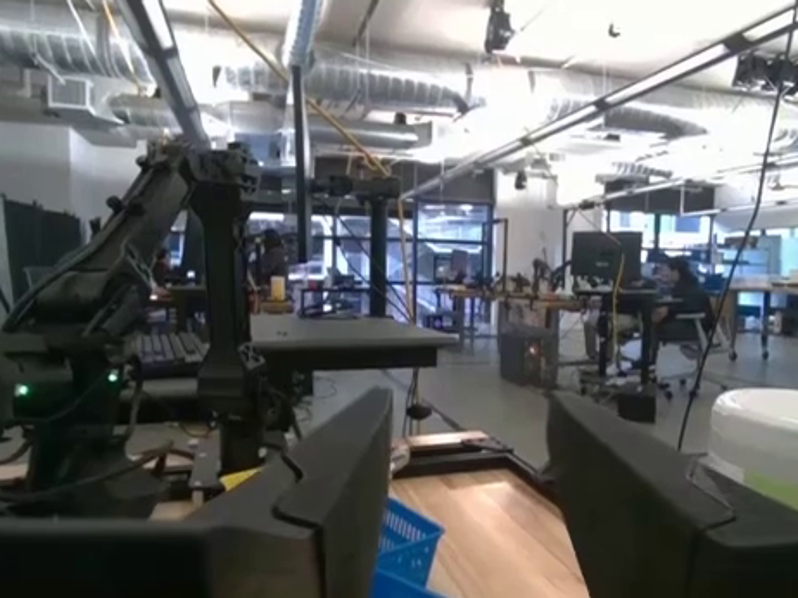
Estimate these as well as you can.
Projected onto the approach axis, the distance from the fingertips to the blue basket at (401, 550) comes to 25 centimetres.
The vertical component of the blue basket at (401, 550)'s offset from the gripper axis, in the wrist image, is 28 centimetres down.
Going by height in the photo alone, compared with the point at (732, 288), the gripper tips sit lower.
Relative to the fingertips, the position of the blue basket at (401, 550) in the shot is lower.
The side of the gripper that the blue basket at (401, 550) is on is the left.
